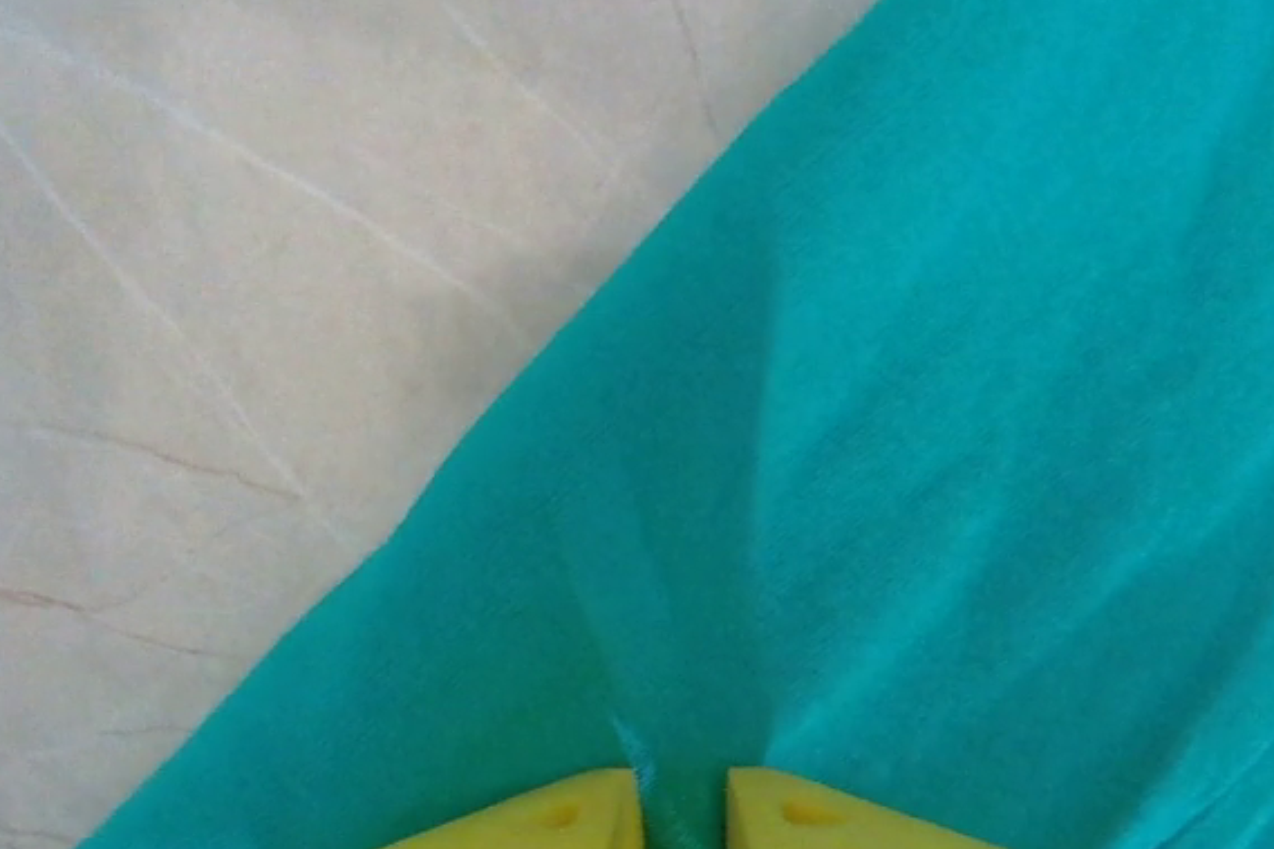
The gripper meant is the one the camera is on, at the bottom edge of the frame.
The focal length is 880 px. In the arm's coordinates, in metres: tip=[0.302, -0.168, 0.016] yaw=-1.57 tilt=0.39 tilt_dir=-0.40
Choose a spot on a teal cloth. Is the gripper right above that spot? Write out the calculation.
Teal cloth: at (1022, 390)
Spot straight below the gripper: (679, 815)
Offset right in the image ~ 0.036 m
Offset up in the image ~ 0.045 m
Image right, in the arm's axes = (cos(yaw), sin(yaw)) = (cos(-1.57), sin(-1.57)) = (0.001, -1.000)
Image up, in the arm's axes = (-sin(yaw), cos(yaw)) = (1.000, 0.001)
Move = offset right * image right + offset up * image up = 0.036 * (0.001, -1.000) + 0.045 * (1.000, 0.001) = (0.045, -0.036) m
Goal = tip + move = (0.302, -0.168) + (0.045, -0.036) = (0.347, -0.204) m
Length of the move = sqrt(0.045**2 + (-0.036)**2) = 0.058 m
Lined up (within 0.02 m)? 0.058 >= 0.02, so no
